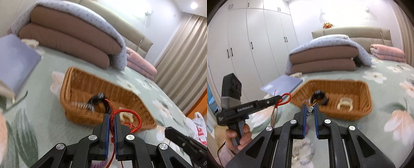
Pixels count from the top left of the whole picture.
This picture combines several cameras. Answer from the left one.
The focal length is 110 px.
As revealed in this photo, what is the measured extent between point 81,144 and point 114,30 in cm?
66.9

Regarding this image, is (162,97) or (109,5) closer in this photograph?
(162,97)

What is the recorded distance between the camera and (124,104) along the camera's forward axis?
15.98 inches

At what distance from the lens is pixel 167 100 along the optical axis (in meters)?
1.035

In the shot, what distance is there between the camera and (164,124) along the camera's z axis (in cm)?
47.0

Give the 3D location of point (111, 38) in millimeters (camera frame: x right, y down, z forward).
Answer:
(45, -293, 639)

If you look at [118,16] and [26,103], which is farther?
[118,16]

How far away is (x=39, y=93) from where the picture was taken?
23.9 cm

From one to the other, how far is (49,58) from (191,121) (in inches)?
44.61

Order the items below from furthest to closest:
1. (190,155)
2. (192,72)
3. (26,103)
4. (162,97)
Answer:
(192,72)
(162,97)
(26,103)
(190,155)

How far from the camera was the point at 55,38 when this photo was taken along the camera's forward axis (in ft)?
1.621

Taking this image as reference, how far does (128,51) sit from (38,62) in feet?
4.116

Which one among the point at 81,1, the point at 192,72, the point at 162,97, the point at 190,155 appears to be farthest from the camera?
the point at 192,72

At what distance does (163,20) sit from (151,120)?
246.0cm

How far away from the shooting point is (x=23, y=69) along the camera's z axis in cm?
24.1

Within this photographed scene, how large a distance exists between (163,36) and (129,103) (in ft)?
7.879

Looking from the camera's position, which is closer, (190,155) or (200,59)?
(190,155)

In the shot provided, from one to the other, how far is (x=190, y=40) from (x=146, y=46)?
1035 mm

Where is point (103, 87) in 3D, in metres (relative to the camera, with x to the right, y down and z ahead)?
(-0.002, 0.013, 0.366)

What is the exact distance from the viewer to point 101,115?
0.200 m

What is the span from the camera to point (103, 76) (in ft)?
1.925

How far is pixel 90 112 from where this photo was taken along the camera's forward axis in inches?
7.49

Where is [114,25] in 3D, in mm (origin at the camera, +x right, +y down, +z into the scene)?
(157, -976, 1559)
